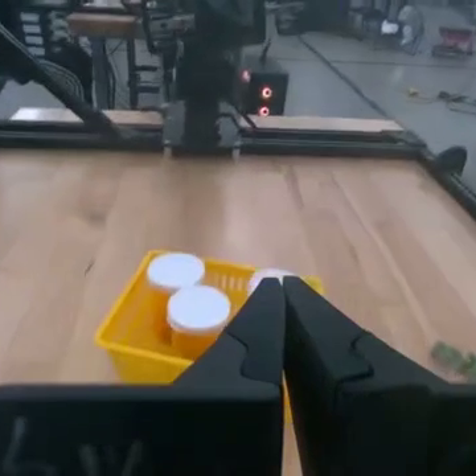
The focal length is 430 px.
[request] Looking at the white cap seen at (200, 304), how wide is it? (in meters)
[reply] Probably around 0.043 m.
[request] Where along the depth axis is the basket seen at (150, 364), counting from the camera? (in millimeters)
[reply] 292 mm from the camera.
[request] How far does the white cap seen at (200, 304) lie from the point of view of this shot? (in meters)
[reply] Looks like 0.315 m.
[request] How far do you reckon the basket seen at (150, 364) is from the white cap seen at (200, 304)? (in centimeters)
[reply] It's about 5.4 cm.
